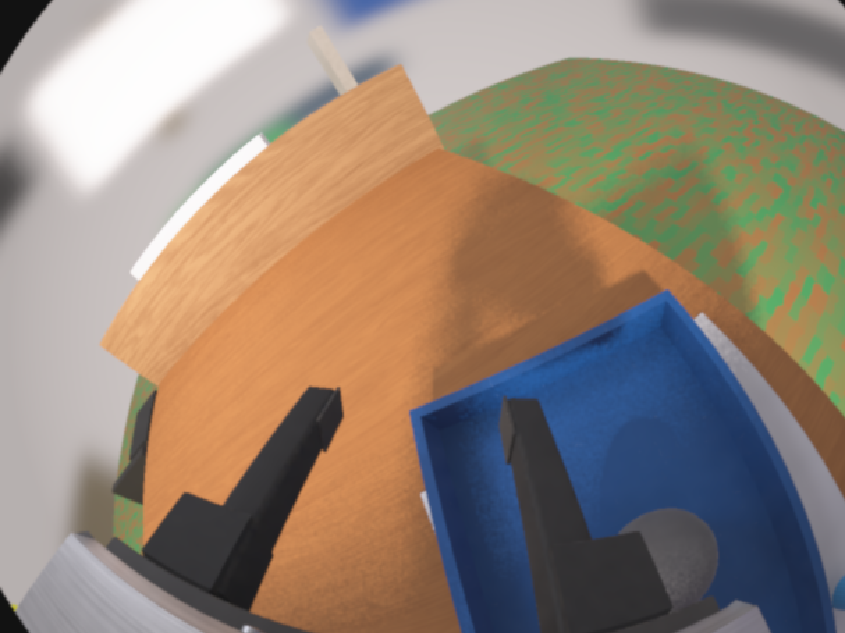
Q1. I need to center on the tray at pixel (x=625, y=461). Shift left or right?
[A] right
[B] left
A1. A

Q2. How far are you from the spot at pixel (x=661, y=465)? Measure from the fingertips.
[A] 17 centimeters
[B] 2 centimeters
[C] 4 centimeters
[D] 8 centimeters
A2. A

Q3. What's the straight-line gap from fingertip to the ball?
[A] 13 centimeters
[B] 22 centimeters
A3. A

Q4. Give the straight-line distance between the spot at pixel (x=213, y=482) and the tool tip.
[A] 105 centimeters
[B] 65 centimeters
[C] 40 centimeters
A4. C

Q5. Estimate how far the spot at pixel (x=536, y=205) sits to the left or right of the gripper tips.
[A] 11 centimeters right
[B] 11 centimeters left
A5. A

